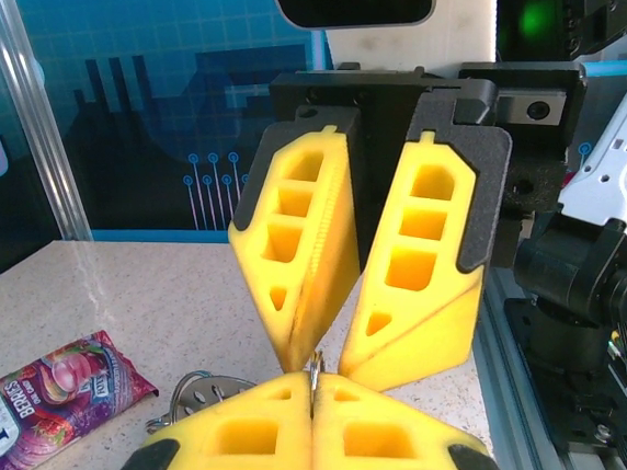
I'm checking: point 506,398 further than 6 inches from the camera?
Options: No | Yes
Yes
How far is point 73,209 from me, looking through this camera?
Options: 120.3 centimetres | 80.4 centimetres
80.4 centimetres
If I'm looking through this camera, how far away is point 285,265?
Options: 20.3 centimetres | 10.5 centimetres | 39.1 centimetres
10.5 centimetres
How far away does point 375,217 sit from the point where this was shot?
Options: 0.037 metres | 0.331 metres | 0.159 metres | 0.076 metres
0.159 metres
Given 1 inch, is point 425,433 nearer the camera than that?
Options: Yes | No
No
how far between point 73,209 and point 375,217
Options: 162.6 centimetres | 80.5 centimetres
80.5 centimetres
